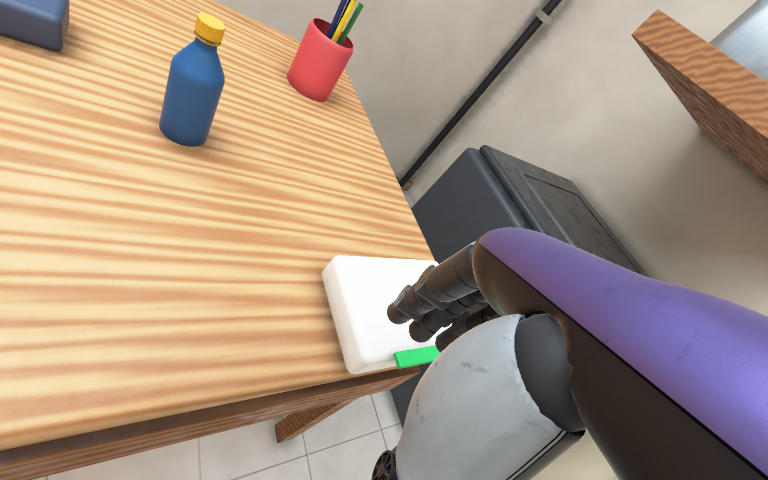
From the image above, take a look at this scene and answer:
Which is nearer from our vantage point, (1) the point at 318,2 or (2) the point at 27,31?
(2) the point at 27,31

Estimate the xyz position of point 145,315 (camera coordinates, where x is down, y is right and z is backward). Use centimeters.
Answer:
(7.9, -24.8, -36.2)

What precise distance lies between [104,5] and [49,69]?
236mm

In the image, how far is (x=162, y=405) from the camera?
32.8 centimetres

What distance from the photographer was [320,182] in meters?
0.66

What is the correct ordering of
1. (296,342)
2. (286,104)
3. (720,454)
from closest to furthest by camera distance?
(720,454), (296,342), (286,104)

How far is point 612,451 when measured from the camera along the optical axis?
0.285 feet

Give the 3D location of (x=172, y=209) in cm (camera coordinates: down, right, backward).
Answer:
(-4.0, -27.5, -45.2)

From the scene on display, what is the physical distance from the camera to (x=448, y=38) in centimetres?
160.6

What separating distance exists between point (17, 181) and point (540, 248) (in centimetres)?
51.2

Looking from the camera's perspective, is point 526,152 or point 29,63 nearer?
point 29,63

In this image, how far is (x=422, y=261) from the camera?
1.956 ft

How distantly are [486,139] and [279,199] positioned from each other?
164.4 centimetres

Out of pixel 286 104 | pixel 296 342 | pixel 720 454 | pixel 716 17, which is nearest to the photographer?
pixel 720 454

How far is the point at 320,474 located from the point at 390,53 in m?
1.66

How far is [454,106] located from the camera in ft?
6.43

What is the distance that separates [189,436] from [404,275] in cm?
34.5

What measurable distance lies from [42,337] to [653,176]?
1722mm

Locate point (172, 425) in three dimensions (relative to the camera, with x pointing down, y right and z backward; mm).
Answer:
(192, -219, -360)

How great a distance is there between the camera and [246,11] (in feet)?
4.13

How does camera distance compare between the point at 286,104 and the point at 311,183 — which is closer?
the point at 311,183

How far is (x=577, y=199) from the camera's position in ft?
4.60

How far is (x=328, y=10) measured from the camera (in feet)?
4.41
